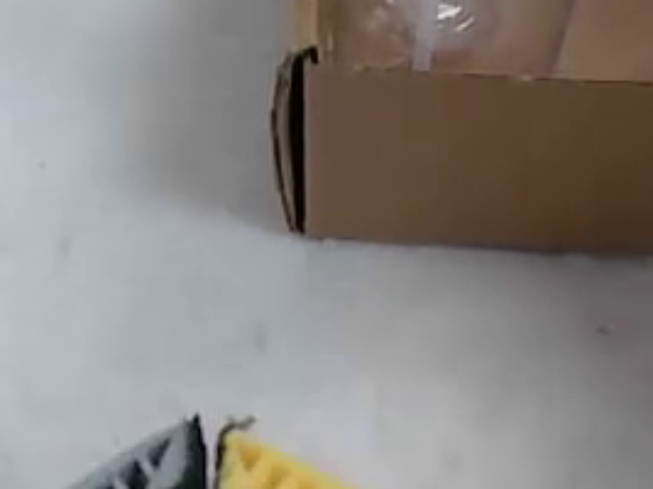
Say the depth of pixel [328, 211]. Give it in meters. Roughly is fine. Looks like 0.22m.
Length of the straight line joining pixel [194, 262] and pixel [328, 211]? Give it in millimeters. Looks like 29mm.
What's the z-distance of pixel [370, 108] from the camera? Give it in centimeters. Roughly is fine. About 19cm.
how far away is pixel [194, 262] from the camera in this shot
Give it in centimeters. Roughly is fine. Estimated at 22cm.
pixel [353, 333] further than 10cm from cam yes
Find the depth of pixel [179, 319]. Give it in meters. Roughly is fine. I'd say 0.21m.
